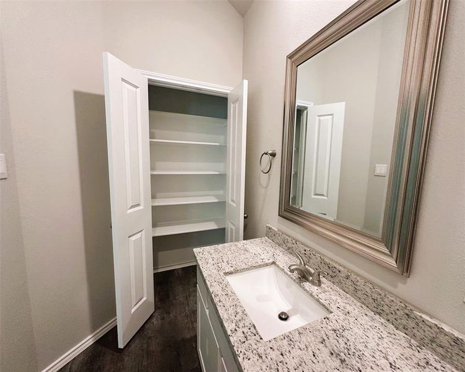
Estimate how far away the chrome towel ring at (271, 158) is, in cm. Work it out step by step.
Edges: (273, 149), (264, 174)
True span ≈ 19.6 cm
Span in the image = sqrt((273 - 264)^2 + (174 - 149)^2) = 27 px
Focal length ≈ 180 px
Distance = focal length * true span / span in the image = 180 * 19.6 / 27 = 130.7 cm
